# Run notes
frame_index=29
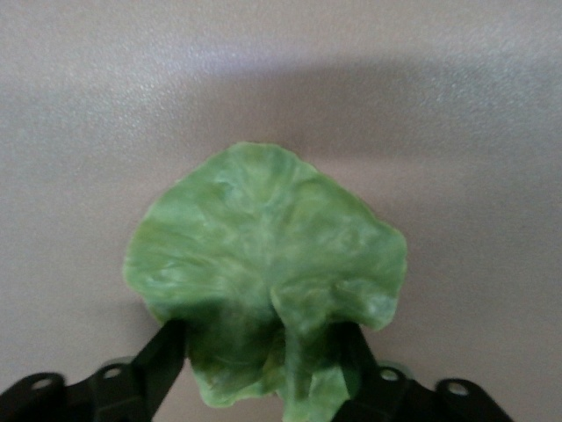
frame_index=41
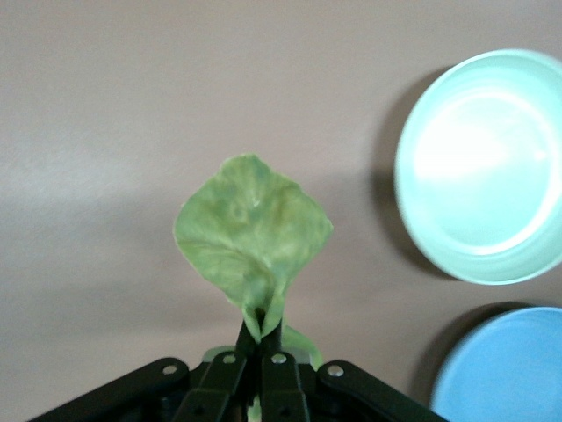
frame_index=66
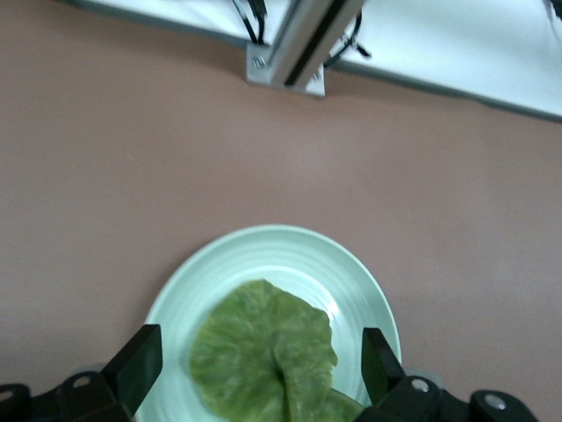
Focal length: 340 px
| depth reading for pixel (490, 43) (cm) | 45.6 |
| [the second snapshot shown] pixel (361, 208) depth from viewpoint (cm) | 29.9 |
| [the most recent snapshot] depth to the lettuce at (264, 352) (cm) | 24.9 |
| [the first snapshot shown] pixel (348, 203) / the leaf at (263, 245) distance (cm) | 3.4 |
